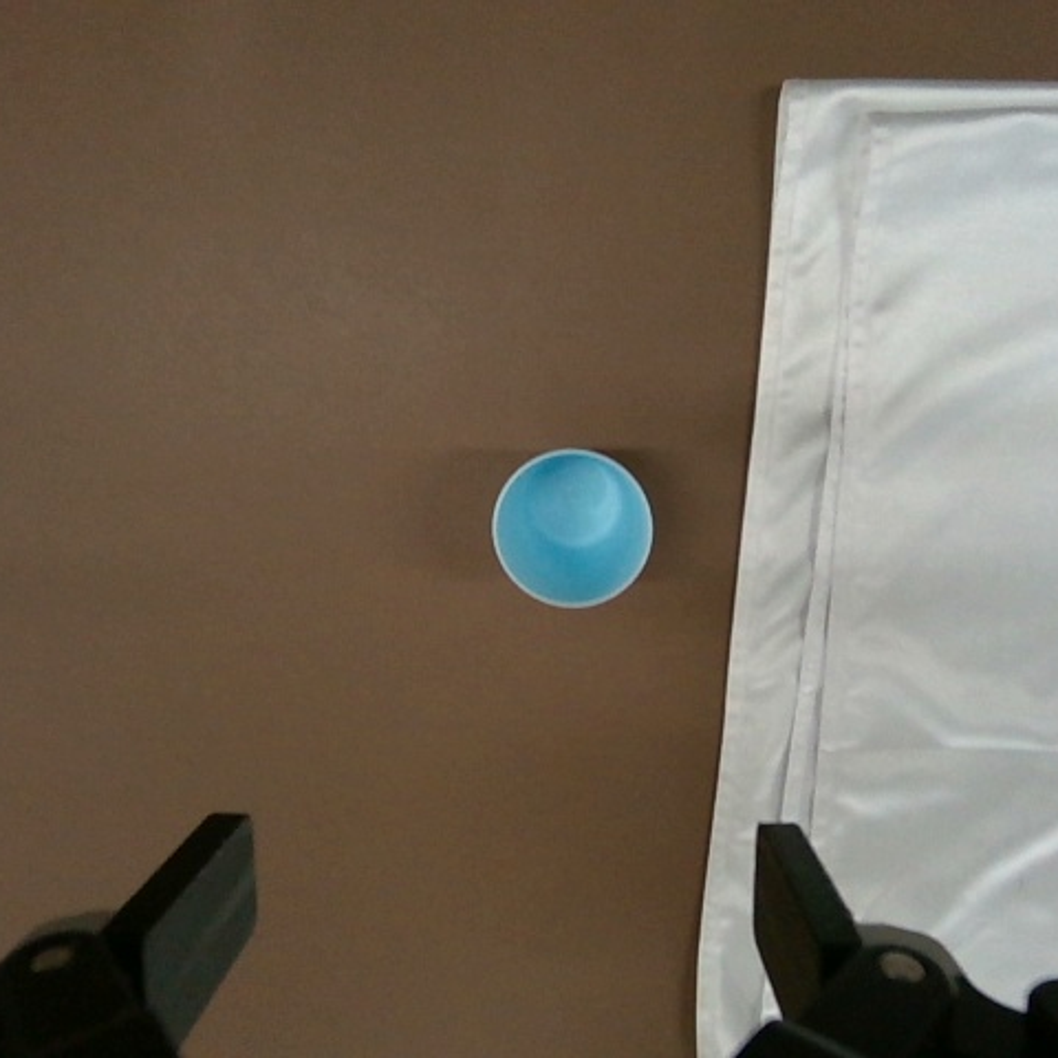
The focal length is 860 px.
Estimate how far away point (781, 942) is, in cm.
13.2
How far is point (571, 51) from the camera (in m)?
0.446
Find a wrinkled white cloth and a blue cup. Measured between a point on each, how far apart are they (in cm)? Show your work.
Wrinkled white cloth: at (1039, 552), depth ≈ 48.7 cm
Blue cup: at (571, 525), depth ≈ 48.4 cm
Difference across the image ≈ 26.9 cm
Depth difference = 48.7 - 48.4 = 0.3 cm
Total distance = √(difference across the image² + depth difference²) = √(26.9² + 0.3²) = 26.9 cm
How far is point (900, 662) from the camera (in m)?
0.502
